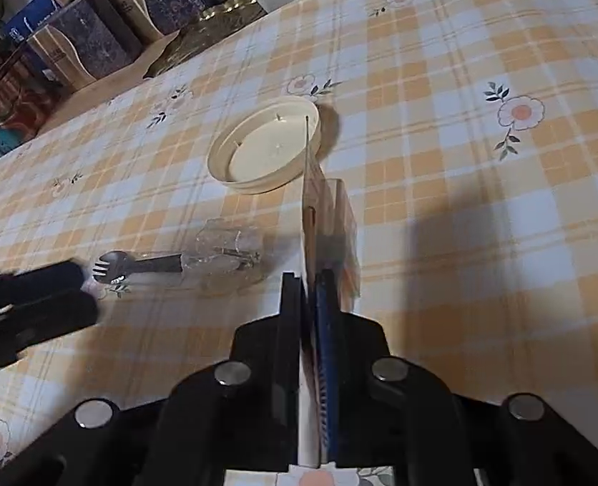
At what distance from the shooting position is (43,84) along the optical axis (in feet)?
2.678

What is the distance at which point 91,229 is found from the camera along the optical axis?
37.5 centimetres

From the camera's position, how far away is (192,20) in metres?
0.703

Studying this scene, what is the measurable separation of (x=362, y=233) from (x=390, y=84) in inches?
5.31

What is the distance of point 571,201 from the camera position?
0.190 m

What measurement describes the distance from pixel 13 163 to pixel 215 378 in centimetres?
75.1

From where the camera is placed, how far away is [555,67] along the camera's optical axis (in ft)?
0.797

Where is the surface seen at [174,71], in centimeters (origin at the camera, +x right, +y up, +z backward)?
(-15.9, 21.3, -51.1)

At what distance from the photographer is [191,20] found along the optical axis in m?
0.707

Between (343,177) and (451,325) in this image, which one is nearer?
(451,325)

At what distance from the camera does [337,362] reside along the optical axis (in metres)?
0.078

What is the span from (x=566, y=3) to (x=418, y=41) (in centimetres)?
13.7

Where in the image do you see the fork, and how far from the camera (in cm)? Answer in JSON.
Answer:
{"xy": [139, 268], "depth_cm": 30.8}

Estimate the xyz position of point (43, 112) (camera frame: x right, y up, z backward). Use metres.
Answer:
(-0.558, 0.264, -0.810)

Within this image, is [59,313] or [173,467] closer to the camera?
[173,467]

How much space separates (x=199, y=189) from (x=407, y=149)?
6.34 inches

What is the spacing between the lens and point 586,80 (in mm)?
225

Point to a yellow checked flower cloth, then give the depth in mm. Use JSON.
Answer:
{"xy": [590, 185], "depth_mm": 189}

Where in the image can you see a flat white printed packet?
[315, 221]

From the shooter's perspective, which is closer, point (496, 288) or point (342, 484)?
point (342, 484)
